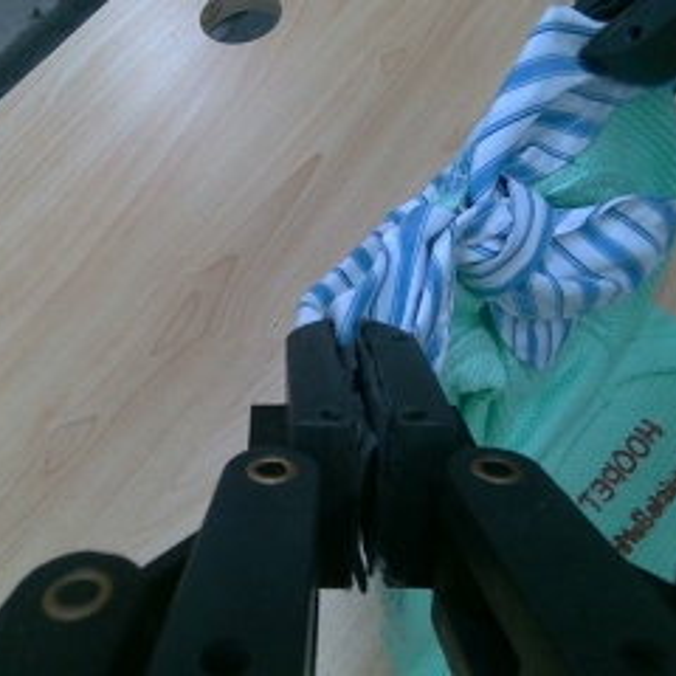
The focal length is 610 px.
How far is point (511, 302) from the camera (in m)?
0.128
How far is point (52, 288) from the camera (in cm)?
29.7
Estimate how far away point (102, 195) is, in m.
0.316
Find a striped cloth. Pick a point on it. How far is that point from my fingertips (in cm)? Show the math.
Where the fingertips would meet: pixel (337, 373), depth: about 11.2 cm
Striped cloth: pixel (545, 260), depth: about 12.3 cm
Forward = object depth - fingertip depth = 12.3 - 11.2 = 1.1 cm
Right of the fingertips: about 4.3 cm
Down from the fingertips: about -2.2 cm
Total distance = sqrt(forward^2 + right^2 + down^2) = sqrt(1.1^2 + 4.3^2 + (-2.2)^2) = 5.0 cm
